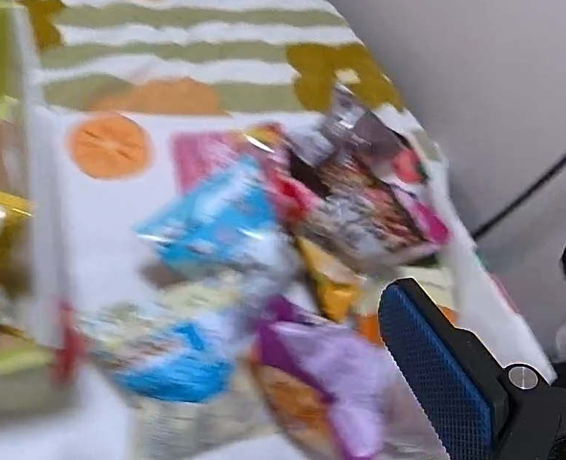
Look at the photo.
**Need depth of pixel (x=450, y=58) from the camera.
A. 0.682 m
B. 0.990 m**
B

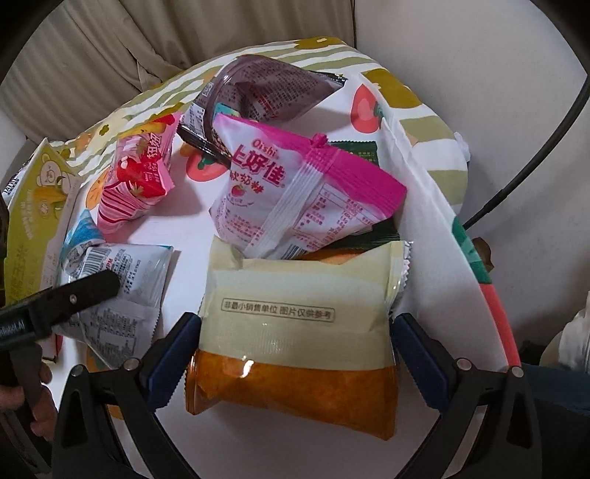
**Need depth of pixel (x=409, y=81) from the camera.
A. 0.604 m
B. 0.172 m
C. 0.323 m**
A

